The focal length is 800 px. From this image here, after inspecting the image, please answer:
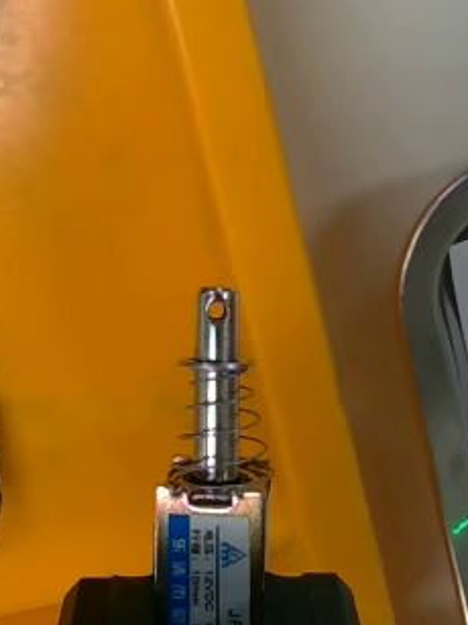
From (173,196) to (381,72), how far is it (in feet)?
0.233

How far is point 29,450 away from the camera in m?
0.259

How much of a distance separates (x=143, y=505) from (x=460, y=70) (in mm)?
169

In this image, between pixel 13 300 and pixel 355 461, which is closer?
pixel 355 461

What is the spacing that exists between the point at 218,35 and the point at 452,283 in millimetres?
120

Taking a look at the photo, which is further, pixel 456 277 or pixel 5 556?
pixel 5 556

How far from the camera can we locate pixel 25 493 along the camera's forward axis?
10.38 inches

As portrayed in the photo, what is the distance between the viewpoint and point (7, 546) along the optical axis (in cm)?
26.9

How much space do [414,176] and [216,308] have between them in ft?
0.501

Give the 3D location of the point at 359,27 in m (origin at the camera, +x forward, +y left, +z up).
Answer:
(0.225, -0.036, 0.083)

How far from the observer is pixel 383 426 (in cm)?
26.3

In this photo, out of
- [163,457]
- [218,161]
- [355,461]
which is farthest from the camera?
[163,457]

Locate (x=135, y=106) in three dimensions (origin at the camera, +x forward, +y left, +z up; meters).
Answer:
(0.227, 0.029, 0.060)

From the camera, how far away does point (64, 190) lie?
0.234m

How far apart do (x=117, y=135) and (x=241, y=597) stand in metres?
0.160

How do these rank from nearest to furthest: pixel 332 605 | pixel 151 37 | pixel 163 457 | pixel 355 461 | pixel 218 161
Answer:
pixel 332 605
pixel 218 161
pixel 355 461
pixel 151 37
pixel 163 457

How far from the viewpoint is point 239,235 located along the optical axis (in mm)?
174

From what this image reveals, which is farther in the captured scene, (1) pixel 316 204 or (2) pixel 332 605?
(1) pixel 316 204

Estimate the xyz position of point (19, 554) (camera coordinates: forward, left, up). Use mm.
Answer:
(270, 71, -79)

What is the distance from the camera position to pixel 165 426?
0.850ft

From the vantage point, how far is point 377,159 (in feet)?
0.778

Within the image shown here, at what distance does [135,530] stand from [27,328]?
7.7cm

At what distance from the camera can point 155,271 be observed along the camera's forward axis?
0.243 m
